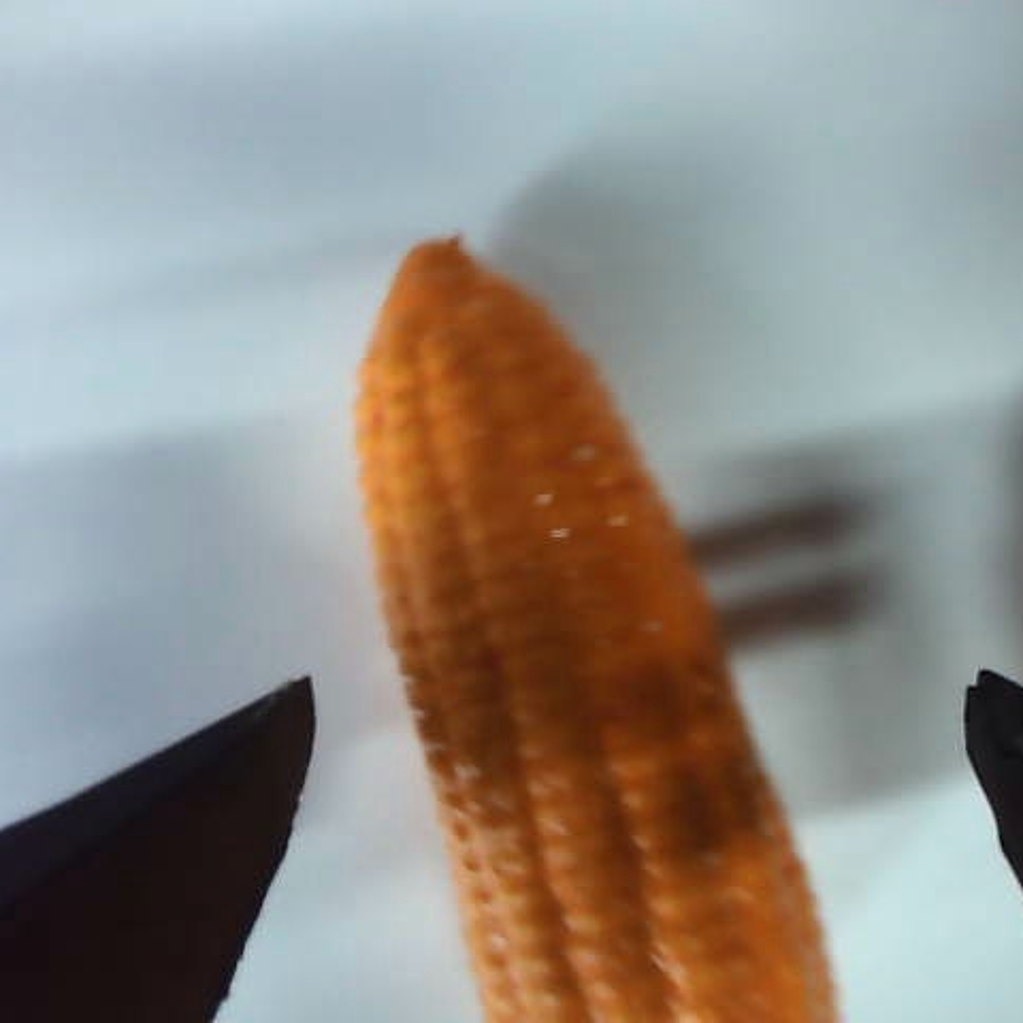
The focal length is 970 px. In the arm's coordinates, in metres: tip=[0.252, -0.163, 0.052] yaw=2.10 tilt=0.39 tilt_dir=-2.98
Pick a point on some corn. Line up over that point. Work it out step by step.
Corn: at (589, 706)
Going straight down, the gripper lands at: (644, 708)
Gap right in the image ≈ -0.010 m
Gap up in the image ≈ 0.006 m
Image right, in the arm's axes = (cos(yaw), sin(yaw)) = (cos(2.10), sin(2.10)) = (-0.505, 0.863)
Image up, in the arm's axes = (-sin(yaw), cos(yaw)) = (-0.863, -0.505)
Move = gap right * image right + gap up * image up = -0.010 * (-0.505, 0.863) + 0.006 * (-0.863, -0.505) = (0.000, -0.012) m
Target = tip + move = (0.252, -0.163) + (0.000, -0.012) = (0.252, -0.175) m
Distance to move = sqrt(0.000^2 + (-0.012)^2) = 0.012 m
Lined up already (within 0.02 m)? 0.012 < 0.02, so yes
